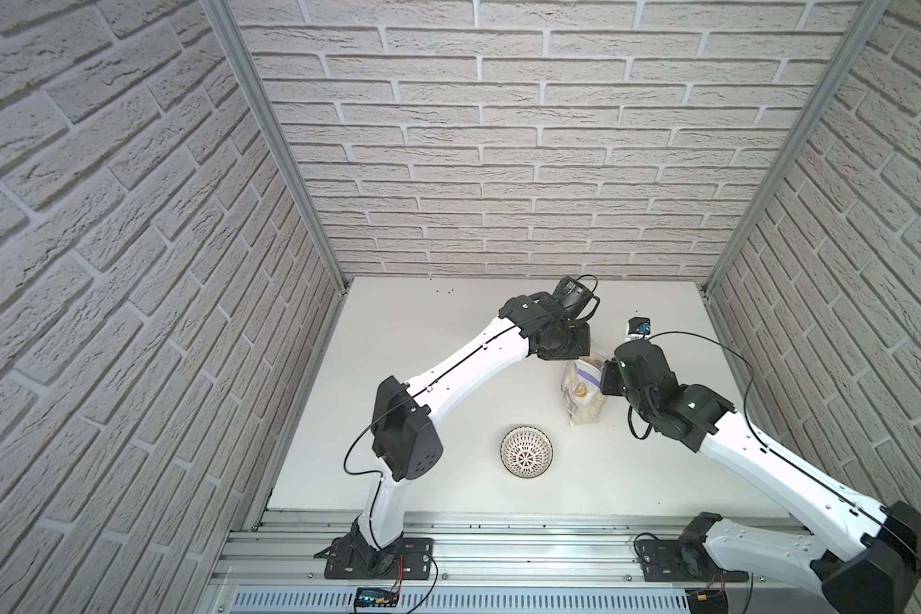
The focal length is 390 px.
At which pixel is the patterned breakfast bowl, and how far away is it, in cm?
(526, 451), 87.9 cm
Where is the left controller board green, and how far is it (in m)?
(366, 597), 0.733 m
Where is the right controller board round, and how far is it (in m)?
(709, 608), 0.703 m
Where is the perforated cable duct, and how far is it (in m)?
(338, 600), 0.712 m
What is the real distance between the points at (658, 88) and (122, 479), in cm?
116.1
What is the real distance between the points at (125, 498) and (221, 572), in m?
0.293
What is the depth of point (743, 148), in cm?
92.6
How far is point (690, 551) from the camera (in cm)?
65.7
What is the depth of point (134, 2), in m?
0.558
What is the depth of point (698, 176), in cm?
98.4
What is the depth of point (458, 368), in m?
0.522
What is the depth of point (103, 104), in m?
0.511
